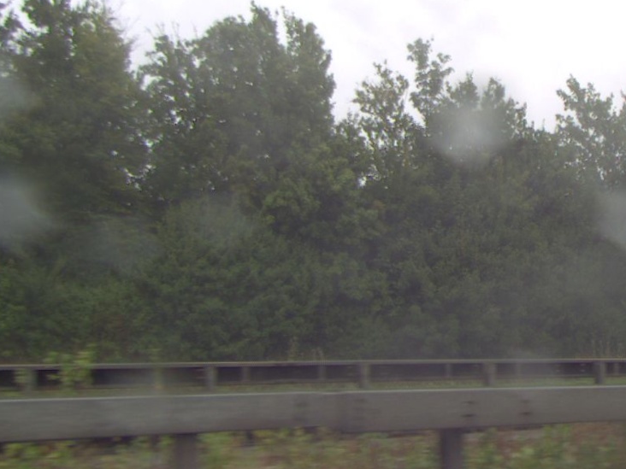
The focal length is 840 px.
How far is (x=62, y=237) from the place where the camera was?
2918cm

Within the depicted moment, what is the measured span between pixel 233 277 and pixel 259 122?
694 centimetres

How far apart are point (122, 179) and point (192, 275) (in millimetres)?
5185

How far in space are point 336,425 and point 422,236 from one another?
28591 millimetres

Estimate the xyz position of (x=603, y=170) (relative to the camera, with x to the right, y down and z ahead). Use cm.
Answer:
(1414, -309, 3985)

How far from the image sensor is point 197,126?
3219 centimetres

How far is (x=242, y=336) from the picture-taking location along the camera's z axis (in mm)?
27857

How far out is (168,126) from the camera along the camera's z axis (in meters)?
32.8

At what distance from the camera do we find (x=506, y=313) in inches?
1273

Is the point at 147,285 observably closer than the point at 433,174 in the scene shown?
Yes

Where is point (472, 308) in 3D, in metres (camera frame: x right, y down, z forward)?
(5.98, 2.66, 31.07)

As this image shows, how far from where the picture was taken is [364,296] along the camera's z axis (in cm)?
3129

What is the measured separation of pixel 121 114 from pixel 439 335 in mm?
14114

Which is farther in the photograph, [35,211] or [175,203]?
[175,203]

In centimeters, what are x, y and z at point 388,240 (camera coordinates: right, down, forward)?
(295, 21, 3247)

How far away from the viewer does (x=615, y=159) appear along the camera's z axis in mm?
39920

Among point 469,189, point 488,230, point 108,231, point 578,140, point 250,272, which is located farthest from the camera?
point 578,140

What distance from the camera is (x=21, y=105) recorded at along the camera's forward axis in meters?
30.1

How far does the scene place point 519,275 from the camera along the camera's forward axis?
32.3 metres

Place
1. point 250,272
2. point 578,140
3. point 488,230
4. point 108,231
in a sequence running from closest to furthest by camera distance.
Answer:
point 250,272
point 108,231
point 488,230
point 578,140

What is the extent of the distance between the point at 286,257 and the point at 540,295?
10.3 metres

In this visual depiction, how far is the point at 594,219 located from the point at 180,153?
17.4 meters

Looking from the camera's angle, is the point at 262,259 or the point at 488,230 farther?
the point at 488,230
